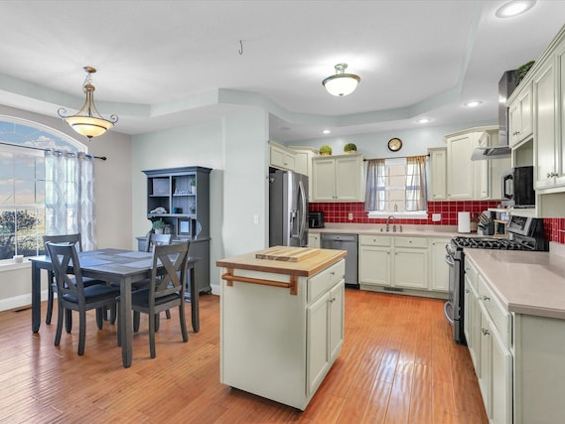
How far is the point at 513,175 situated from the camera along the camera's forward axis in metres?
2.32

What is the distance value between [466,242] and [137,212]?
15.6 feet

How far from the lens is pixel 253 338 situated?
2043 mm

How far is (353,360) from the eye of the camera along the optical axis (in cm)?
269

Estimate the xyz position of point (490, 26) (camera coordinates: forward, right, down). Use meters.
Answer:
(2.39, 1.49, -1.33)

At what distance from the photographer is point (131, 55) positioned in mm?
3025

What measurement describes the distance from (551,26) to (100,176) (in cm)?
543

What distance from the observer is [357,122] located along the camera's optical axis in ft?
16.4

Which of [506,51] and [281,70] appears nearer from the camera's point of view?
[506,51]

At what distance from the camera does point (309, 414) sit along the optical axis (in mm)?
1975

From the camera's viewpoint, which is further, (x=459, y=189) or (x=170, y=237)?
(x=459, y=189)

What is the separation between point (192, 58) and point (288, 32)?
1.03 metres

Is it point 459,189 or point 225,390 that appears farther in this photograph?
point 459,189

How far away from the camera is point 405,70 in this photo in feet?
11.5

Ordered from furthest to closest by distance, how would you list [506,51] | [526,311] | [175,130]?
[175,130] > [506,51] > [526,311]

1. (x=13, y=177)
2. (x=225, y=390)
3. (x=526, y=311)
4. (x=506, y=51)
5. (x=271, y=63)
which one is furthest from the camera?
(x=13, y=177)

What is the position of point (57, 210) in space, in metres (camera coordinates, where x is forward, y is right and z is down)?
(4.28, -3.08, -0.03)

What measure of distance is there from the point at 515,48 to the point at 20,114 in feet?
17.7

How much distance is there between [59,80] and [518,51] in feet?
14.9

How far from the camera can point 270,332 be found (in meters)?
1.99

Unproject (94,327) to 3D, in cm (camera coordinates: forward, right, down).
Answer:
(331, -197, 121)

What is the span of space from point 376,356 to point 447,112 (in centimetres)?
332

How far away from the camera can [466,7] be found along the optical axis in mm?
2407
